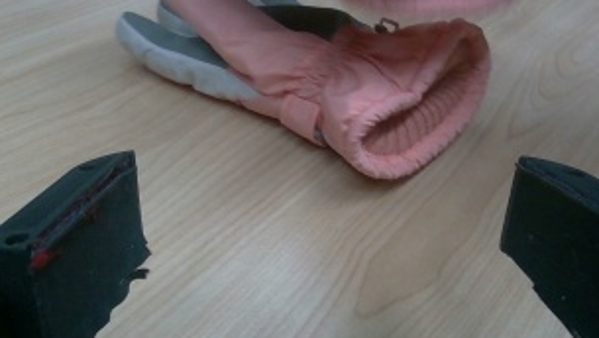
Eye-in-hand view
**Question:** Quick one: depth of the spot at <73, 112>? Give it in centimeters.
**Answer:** 24.0 centimeters

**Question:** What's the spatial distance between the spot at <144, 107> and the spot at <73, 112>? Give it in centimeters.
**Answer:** 4.1 centimeters

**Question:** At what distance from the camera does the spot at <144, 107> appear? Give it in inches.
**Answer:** 9.5 inches

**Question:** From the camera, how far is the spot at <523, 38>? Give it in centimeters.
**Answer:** 29.5 centimeters

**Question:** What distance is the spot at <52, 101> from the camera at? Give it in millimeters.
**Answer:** 250 millimeters

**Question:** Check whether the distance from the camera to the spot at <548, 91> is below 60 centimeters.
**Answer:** yep

